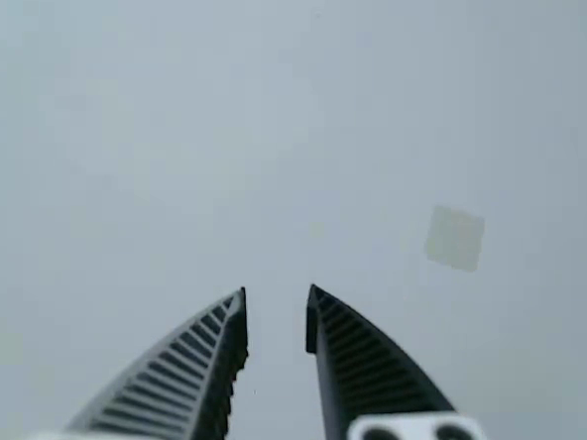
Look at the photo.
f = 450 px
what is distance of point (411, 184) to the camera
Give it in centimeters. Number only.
41.4
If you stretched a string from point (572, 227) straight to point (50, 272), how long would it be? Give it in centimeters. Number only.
47.4
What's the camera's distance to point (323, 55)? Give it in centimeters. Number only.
40.8
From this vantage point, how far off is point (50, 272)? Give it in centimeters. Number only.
38.4
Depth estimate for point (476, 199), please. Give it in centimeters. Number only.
41.9
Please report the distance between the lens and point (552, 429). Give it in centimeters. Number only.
42.0
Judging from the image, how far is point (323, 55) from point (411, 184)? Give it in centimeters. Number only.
14.3
